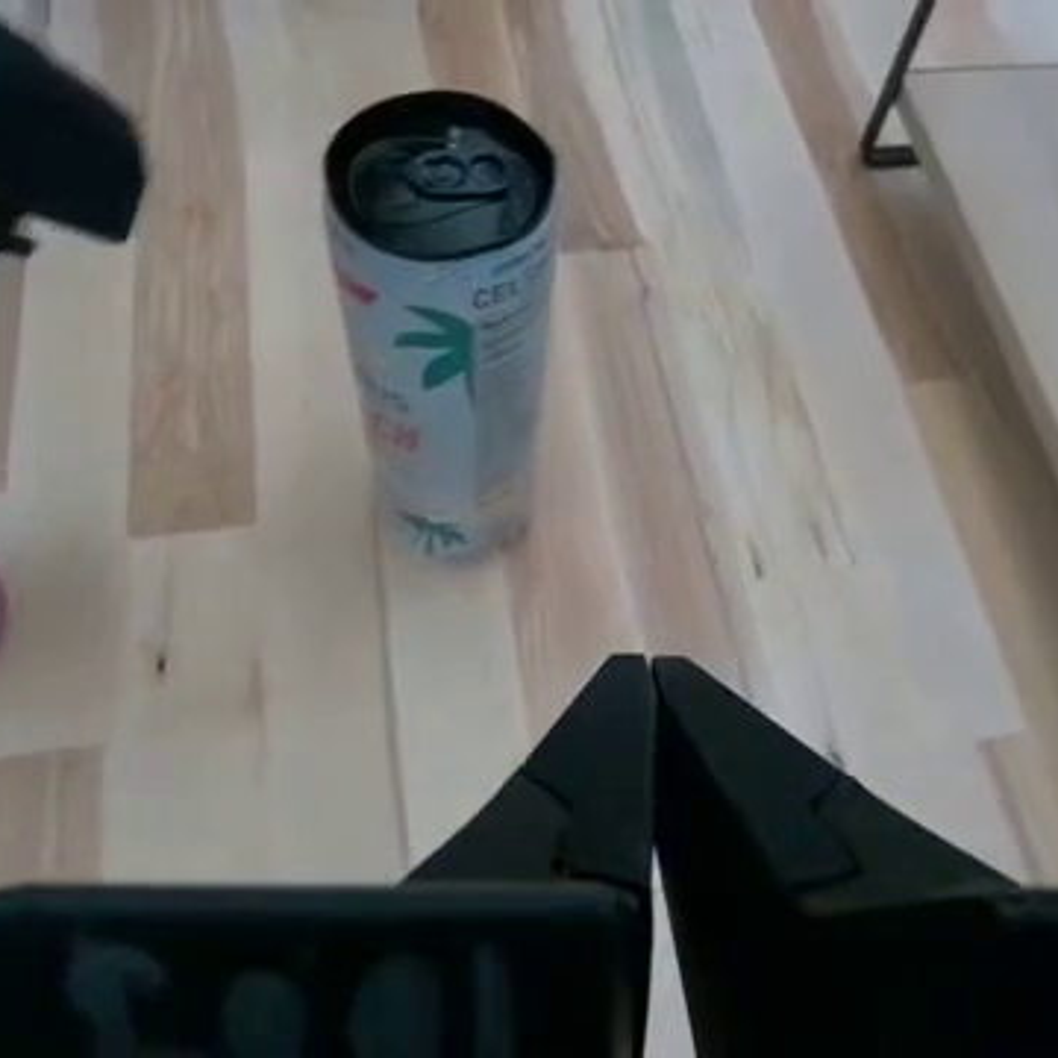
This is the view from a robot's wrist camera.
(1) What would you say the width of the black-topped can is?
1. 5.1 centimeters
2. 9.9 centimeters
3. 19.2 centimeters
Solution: 1. 5.1 centimeters
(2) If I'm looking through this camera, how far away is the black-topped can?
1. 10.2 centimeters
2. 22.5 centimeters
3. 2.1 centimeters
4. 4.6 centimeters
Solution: 2. 22.5 centimeters
